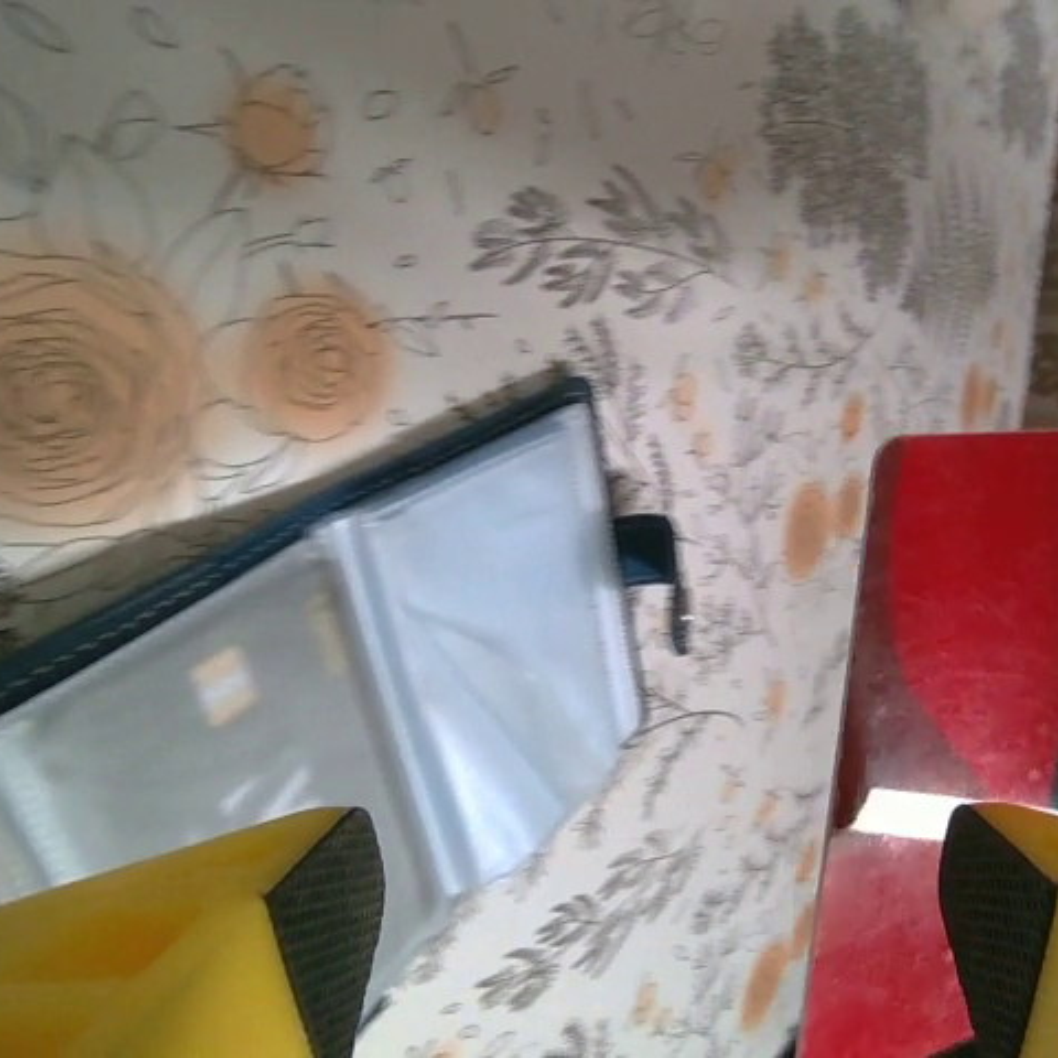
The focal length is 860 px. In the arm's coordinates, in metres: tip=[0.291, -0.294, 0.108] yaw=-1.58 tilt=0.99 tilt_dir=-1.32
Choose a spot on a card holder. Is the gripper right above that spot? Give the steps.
Card holder: pixel (408, 651)
Going straight down, the gripper lands at: (240, 683)
Offset right in the image ≈ 0.034 m
Offset up in the image ≈ -0.006 m (as if seen from straight overhead; perspective puts the point's pixel above the landing spot)
Image right, in the arm's axes = (cos(yaw), sin(yaw)) = (cos(-1.58), sin(-1.58)) = (-0.009, -1.000)
Image up, in the arm's axes = (-sin(yaw), cos(yaw)) = (1.000, -0.009)
Move = offset right × image right + offset up × image up = 0.034 × (-0.009, -1.000) + (-0.006) × (1.000, -0.009) = (-0.006, -0.034) m
Goal = tip + move = (0.291, -0.294) + (-0.006, -0.034) = (0.285, -0.328) m
Length of the move = √((-0.006)² + (-0.034)²) = 0.035 m
Lined up (within 0.02 m)? 0.035 ≥ 0.02, so no
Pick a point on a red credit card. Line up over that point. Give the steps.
Red credit card: pixel (1021, 549)
Going straight down, the gripper lands at: (240, 683)
Offset right in the image ≈ 0.045 m
Offset up in the image ≈ 0.026 m
Image right, in the arm's axes = (cos(yaw), sin(yaw)) = (cos(-1.58), sin(-1.58)) = (-0.009, -1.000)
Image up, in the arm's axes = (-sin(yaw), cos(yaw)) = (1.000, -0.009)
Move = offset right × image right + offset up × image up = 0.045 × (-0.009, -1.000) + 0.026 × (1.000, -0.009) = (0.026, -0.045) m
Goal = tip + move = (0.291, -0.294) + (0.026, -0.045) = (0.317, -0.339) m
Length of the move = √(0.026² + (-0.045)²) = 0.052 m
Lined up already (within 0.02 m)? 0.052 ≥ 0.02, so no
